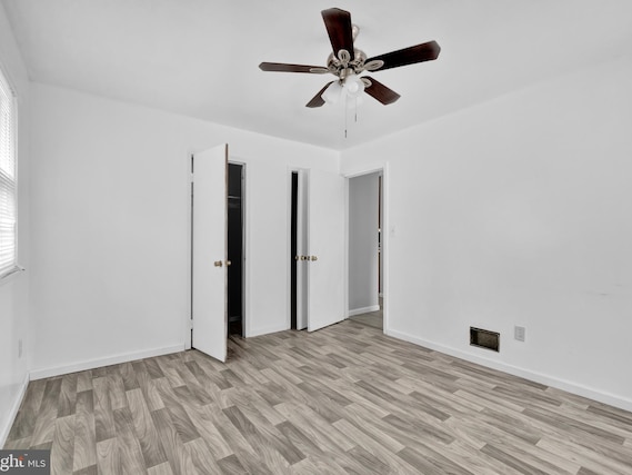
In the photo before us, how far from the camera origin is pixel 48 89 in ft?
9.65

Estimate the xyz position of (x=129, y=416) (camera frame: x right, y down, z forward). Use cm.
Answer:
(-125, 120, 230)

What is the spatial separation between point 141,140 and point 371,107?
7.50 feet

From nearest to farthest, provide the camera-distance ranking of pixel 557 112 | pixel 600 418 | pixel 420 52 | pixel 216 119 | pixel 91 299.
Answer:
pixel 420 52 < pixel 600 418 < pixel 557 112 < pixel 91 299 < pixel 216 119

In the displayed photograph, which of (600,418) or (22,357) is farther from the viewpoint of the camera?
(22,357)

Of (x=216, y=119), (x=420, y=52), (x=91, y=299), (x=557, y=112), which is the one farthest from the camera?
(x=216, y=119)

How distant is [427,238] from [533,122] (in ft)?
4.76

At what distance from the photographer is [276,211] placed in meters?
4.28

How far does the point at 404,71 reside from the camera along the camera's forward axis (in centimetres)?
255

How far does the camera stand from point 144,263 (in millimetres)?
3374

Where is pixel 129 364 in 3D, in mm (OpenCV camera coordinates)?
(-1751, 1193, 3222)

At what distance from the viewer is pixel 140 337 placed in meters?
3.35

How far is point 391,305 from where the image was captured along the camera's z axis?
4037 mm

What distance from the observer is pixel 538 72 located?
8.36 feet

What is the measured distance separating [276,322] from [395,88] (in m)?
3.01

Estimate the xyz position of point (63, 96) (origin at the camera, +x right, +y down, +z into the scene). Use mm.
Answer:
(-2190, -1228, 3003)

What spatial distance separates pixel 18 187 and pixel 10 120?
50 centimetres

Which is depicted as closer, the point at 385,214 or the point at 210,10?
the point at 210,10

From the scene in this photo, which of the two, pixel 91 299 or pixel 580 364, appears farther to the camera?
pixel 91 299

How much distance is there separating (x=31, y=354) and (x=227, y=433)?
201cm

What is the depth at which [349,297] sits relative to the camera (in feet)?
16.8

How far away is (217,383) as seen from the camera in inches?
110

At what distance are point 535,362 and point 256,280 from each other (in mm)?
2977
